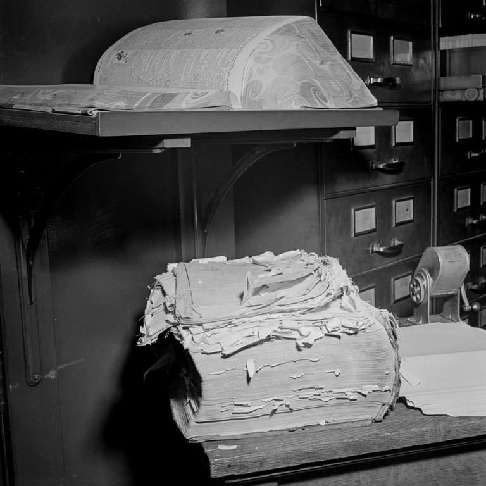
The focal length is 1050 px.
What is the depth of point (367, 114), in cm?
126.6
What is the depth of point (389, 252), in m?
1.789
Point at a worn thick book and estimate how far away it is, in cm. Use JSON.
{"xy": [271, 345], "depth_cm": 111.6}
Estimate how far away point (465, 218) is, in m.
2.019
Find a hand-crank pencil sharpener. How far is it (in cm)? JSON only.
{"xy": [441, 284], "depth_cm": 150.8}
